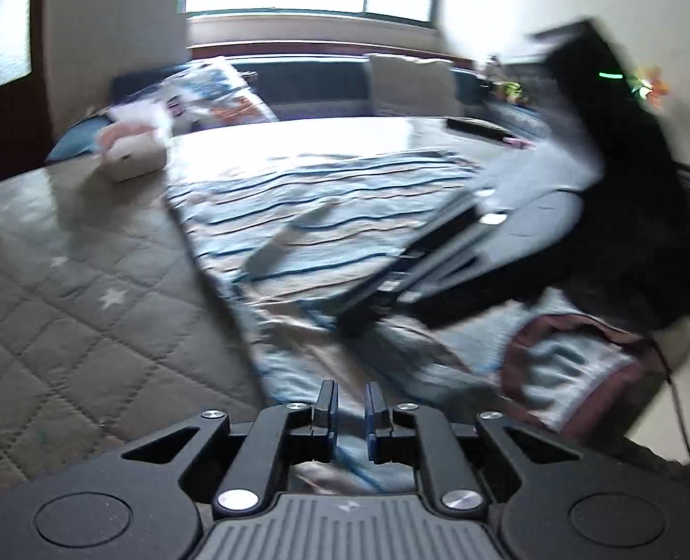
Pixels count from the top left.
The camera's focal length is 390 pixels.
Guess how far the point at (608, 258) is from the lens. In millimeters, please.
128 mm.

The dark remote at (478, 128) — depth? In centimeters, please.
74.9 cm.

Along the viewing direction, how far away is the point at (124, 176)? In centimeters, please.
42.4 cm.

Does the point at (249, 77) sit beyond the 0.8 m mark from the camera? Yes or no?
Yes.

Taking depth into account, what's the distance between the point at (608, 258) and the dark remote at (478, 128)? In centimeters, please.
72.2 cm.

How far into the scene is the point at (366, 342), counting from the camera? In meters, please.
0.222 m.

